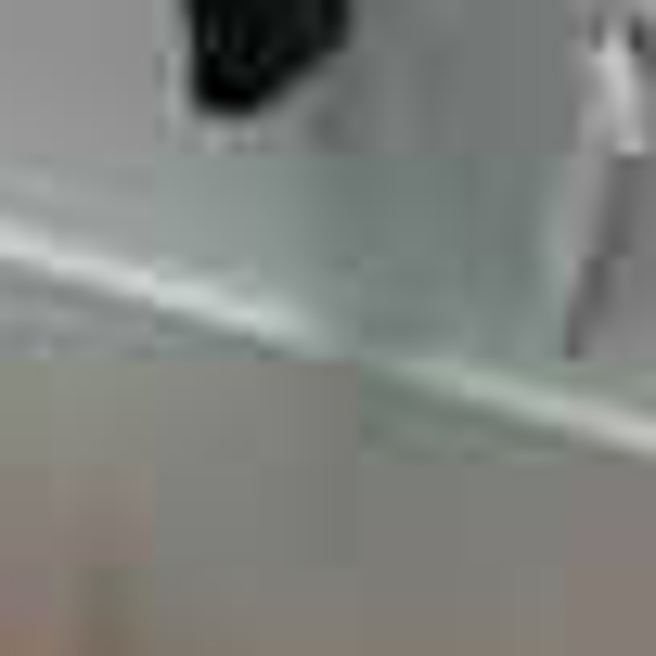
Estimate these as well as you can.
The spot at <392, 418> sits 41.6 cm from the camera.
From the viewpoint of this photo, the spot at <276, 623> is 48.1 cm away.
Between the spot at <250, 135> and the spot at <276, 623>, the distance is 18.1 cm.
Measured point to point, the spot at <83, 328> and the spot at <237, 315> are 5.6 cm apart.
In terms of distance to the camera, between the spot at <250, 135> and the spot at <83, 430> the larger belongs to the spot at <83, 430>.
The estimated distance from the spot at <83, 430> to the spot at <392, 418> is 11.5 cm.
